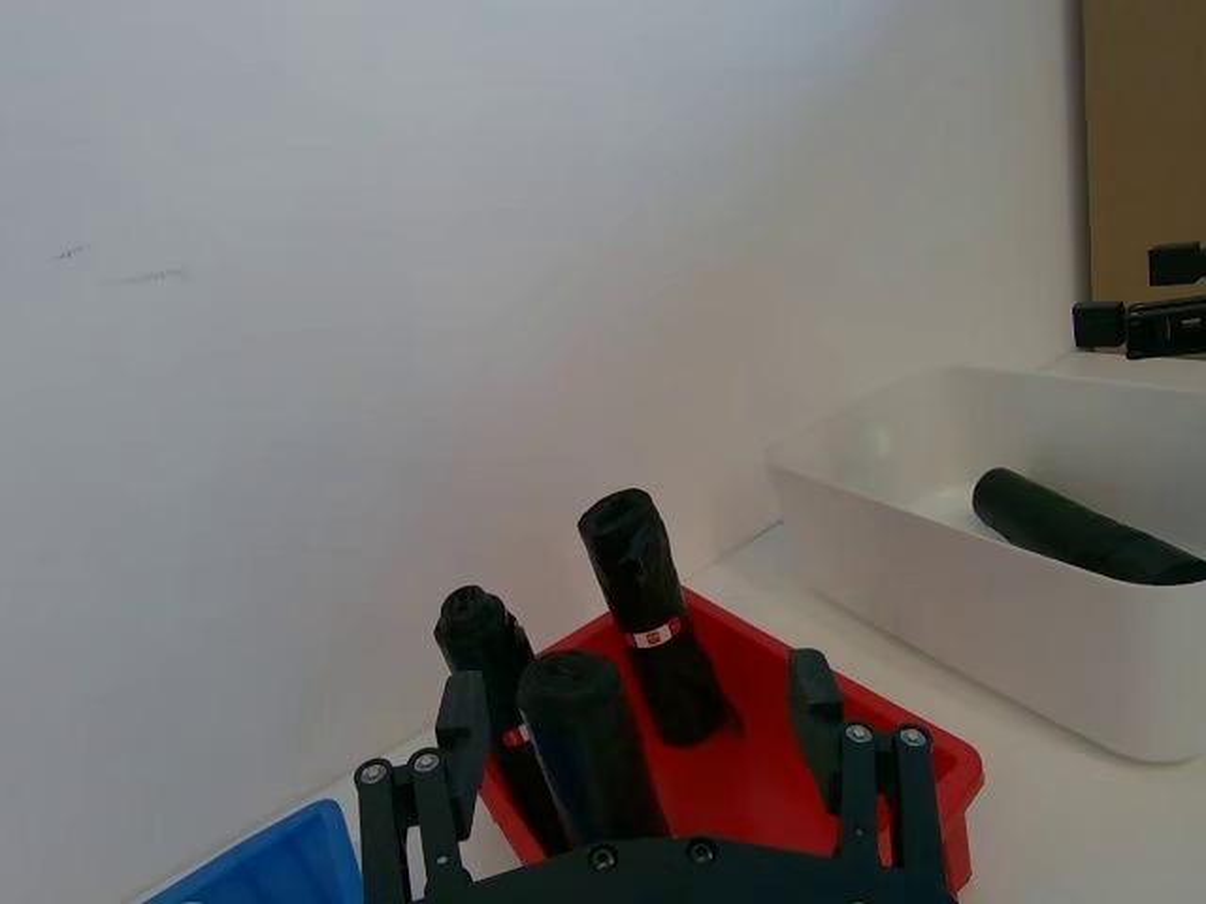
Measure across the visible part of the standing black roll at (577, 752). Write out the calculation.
Actual span ≈ 3.8 cm
Edge pixels: (541, 765), (637, 733)
Span in pixels = √((637 - 541)² + (765 - 733)²) = 101 px
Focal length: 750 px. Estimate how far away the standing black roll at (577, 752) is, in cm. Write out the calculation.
Distance from the camera = focal length · actual span / span in pixels = 750 · 3.8 / 101 = 28.2 cm
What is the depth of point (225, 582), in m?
0.45
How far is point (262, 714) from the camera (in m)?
0.47
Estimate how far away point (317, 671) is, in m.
0.49
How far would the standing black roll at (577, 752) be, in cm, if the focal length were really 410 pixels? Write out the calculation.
Distance from the camera = focal length · actual span / span in pixels = 410 · 3.8 / 101 = 15.4 cm
